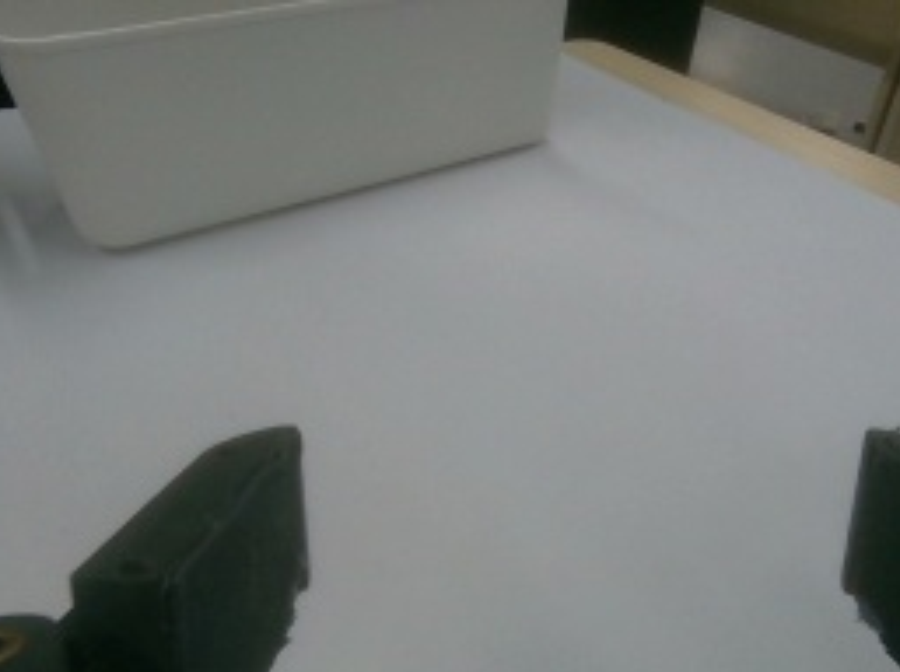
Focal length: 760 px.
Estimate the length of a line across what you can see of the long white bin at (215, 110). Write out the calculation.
True span ≈ 25.1 cm
Edge pixels: (29, 124), (544, 124)
Span in the image = 544 − 29 = 515 px
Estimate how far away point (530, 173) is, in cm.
42.3
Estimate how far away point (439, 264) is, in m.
0.352
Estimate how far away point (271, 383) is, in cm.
28.7
